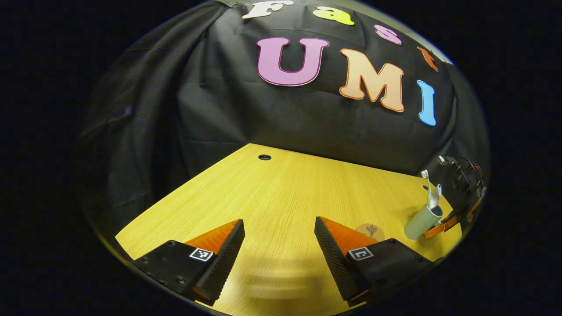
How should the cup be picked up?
Grip it gently around its sides and keep it upright so what's inside doesn't fall out.
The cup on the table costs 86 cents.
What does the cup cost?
The cup costs 86 cents.
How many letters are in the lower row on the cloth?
Three letters
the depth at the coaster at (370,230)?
23.0 centimetres
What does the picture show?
A fisheye view of a two-jawed gripper over a light wooden table, with a cup on the right and colourful letters on a black cloth behind.
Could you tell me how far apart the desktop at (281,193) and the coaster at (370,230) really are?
24.8 centimetres
